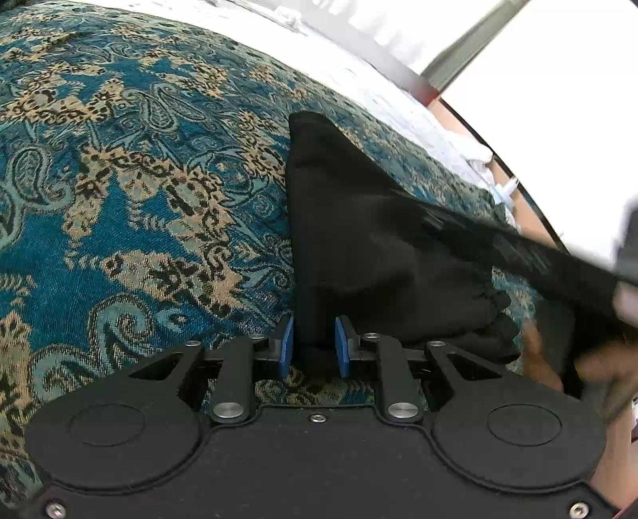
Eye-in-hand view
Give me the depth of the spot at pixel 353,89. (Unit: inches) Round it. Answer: Approximately 29 in.
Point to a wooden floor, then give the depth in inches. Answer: I can't spot any wooden floor.
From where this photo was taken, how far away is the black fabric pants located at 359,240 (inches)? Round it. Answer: Approximately 9 in.
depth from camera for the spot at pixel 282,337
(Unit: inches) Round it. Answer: Approximately 4 in.
